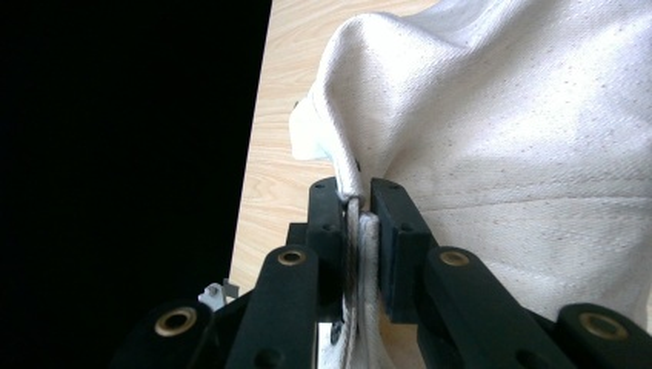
How far away does the point at (494,242) sit from the point where this was shot? -> The point at (494,242) sits about 16.4 cm away.
Does the point at (577,199) fall at a range of less than 6 cm from the camera? (Y/N) -> N.
Give an estimate of the distance between the point at (577,199) and the point at (99,334). -> Estimated: 110.4 cm.
